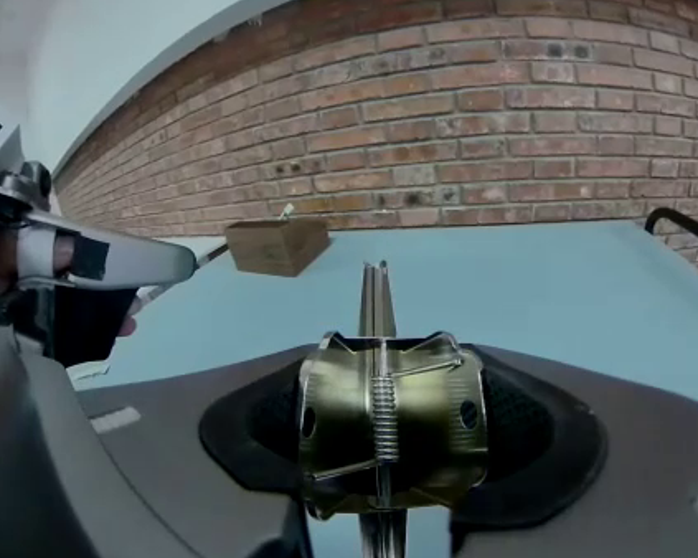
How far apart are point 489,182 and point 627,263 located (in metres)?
0.363

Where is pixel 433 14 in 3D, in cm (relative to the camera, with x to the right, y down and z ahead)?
(16.5, -59.3, 34.1)

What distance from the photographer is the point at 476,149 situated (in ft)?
1.584

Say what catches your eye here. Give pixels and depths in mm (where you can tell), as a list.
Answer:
- brass-coloured spring clip (413, 436)
- wooden box (278, 248): 524 mm

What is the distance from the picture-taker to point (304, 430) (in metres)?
0.090

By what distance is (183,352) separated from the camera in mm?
413

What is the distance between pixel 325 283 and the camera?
512 millimetres

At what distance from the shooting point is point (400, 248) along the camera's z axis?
22.54 inches

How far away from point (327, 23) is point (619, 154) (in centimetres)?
83.2

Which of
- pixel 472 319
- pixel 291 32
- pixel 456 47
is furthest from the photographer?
pixel 291 32

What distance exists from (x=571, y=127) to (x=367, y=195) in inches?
22.11

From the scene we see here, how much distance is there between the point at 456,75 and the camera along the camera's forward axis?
0.406m

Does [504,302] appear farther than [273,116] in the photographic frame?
No

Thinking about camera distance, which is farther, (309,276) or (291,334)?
(309,276)

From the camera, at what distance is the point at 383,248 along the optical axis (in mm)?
590

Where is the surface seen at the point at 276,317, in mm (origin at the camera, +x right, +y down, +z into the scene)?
(-128, 70, 451)

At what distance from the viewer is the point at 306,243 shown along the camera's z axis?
1.875 feet

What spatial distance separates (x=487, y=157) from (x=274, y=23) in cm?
70.2
